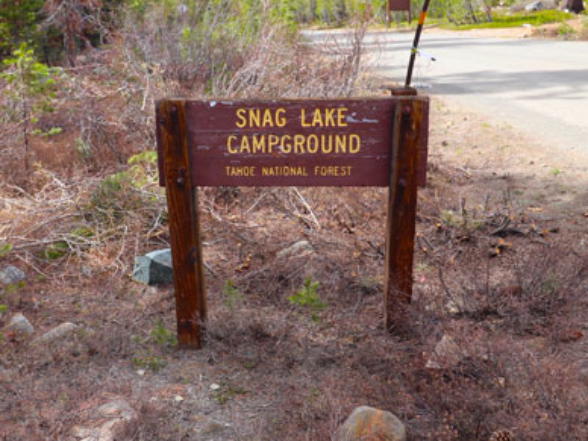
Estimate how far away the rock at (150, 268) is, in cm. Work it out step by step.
Opposite edges: (133, 269), (173, 269)
Actual span ~ 26.4 cm
Apparent span = 173 - 133 = 40 px
Focal length ~ 650 px
Distance = focal length * actual span / apparent span = 650 * 26.4 / 40 = 429.0 cm
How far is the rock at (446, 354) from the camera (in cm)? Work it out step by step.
Opposite edges: (429, 354), (463, 354)
Actual span ~ 15.0 cm
Apparent span = 463 - 429 = 34 px
Distance = focal length * actual span / apparent span = 650 * 15.0 / 34 = 286.8 cm
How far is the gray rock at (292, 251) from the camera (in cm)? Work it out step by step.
Opposite edges: (275, 255), (313, 247)
Actual span ~ 25.9 cm
Apparent span = sqrt((313 - 275)**2 + (255 - 247)**2) = 39 px
Distance = focal length * actual span / apparent span = 650 * 25.9 / 39 = 431.7 cm
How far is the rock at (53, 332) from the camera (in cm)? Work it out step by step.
Opposite edges: (36, 343), (75, 324)
Actual span ~ 24.0 cm
Apparent span = sqrt((75 - 36)**2 + (343 - 324)**2) = 43 px
Distance = focal length * actual span / apparent span = 650 * 24.0 / 43 = 362.8 cm
